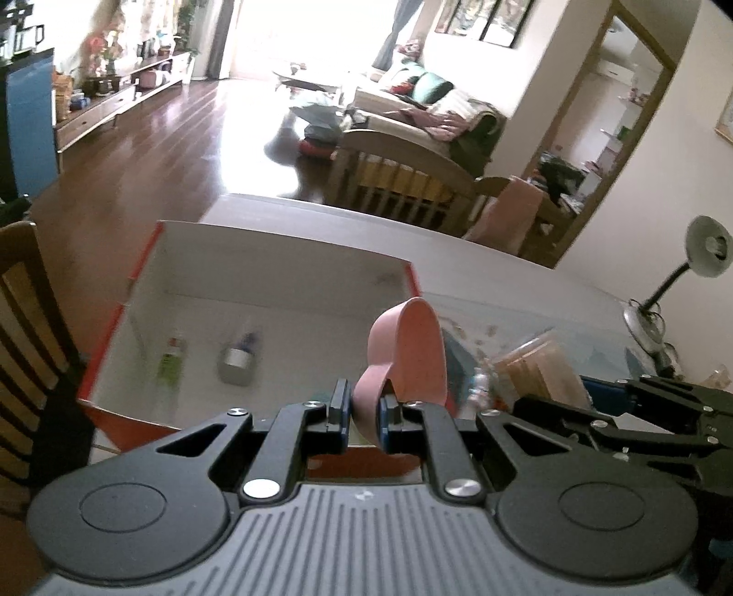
Is the separation between the spot at (595, 93) and the camera under 700 cm? Write 1 for yes and 0 for no.

1

Figure out whether the spot at (282, 19) or the spot at (140, 111) is nearer the camera.

The spot at (140, 111).

is the spot at (105, 168) further away than 95 cm from cam
Write 1 for yes and 0 for no.

1

